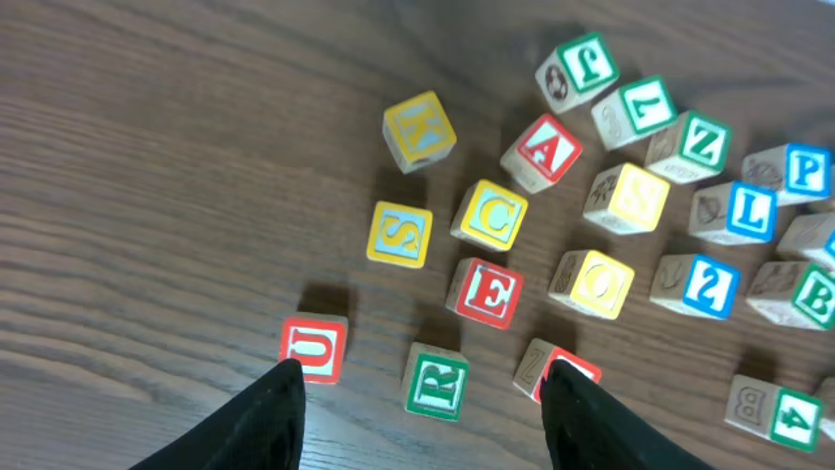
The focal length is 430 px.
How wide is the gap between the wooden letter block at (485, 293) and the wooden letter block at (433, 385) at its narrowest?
1.9 centimetres
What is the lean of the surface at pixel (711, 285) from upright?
89 deg
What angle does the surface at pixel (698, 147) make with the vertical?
89 deg
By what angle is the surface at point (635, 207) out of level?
2 deg
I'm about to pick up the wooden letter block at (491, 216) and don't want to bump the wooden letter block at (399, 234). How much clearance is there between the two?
1.2 centimetres
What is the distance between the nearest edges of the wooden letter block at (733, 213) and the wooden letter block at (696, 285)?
1.7 centimetres
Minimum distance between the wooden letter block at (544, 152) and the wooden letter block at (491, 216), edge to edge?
1.4 centimetres
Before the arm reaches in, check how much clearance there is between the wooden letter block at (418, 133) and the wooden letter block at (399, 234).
2.0 centimetres
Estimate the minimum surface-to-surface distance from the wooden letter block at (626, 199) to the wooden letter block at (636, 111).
1.5 centimetres
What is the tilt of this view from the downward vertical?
8 deg
